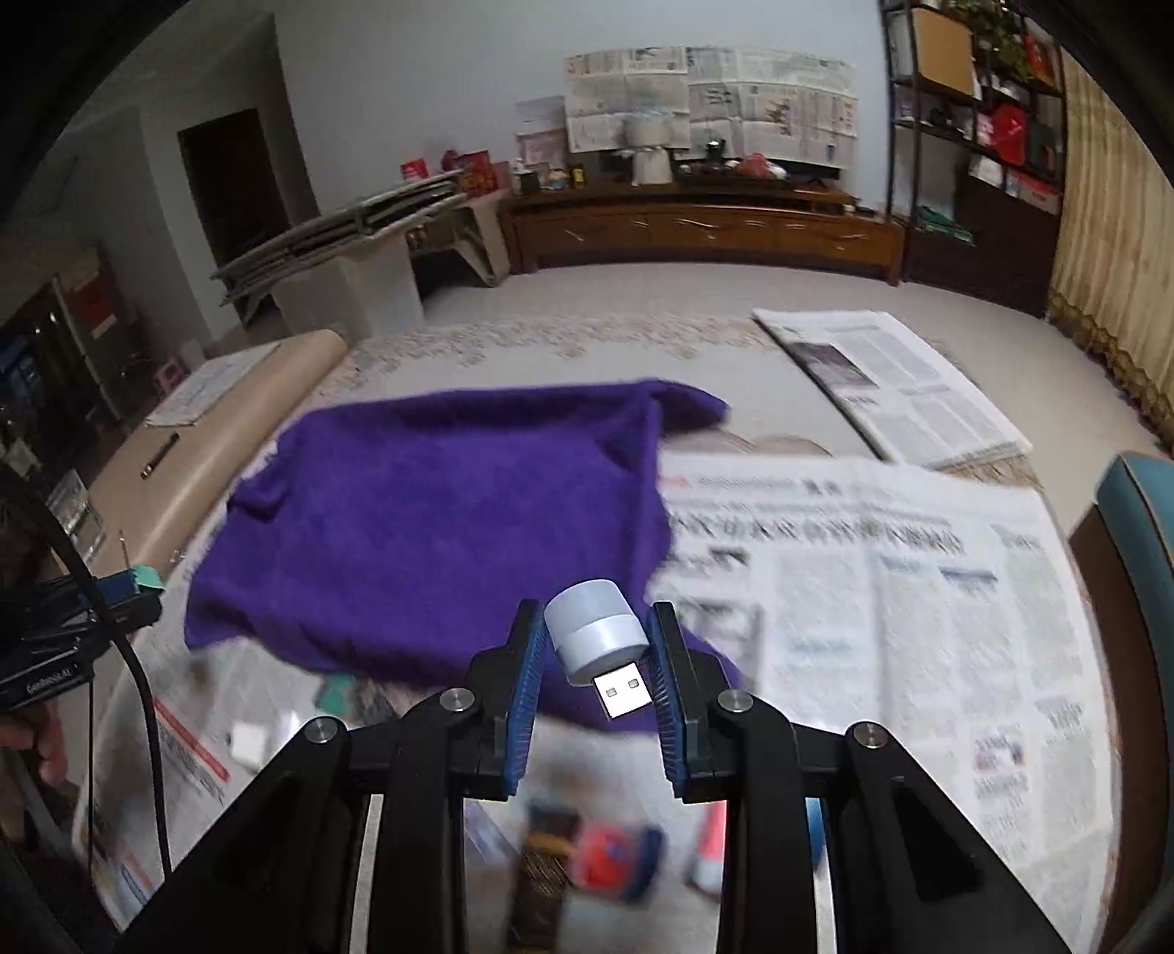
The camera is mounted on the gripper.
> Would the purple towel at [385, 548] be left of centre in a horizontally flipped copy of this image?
no
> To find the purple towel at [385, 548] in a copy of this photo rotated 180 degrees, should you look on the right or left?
right
